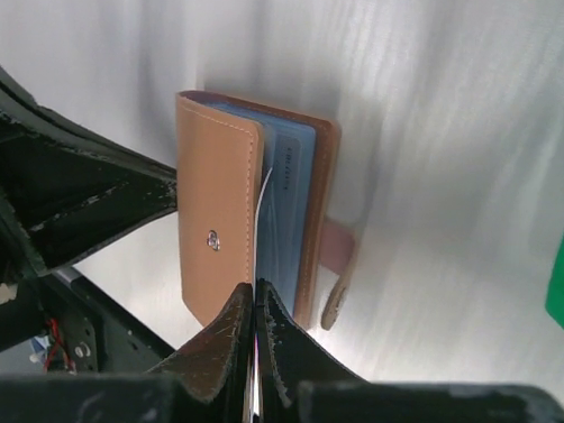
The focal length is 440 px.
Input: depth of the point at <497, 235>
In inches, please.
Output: Maybe 5.7 inches.
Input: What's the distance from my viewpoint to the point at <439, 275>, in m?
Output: It's 0.162 meters away.
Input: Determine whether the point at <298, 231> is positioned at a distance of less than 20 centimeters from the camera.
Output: yes
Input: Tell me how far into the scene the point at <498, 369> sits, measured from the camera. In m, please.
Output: 0.158 meters or so.
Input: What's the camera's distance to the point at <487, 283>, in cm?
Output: Depth: 15.2 centimeters.
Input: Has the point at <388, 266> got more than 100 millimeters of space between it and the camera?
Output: yes
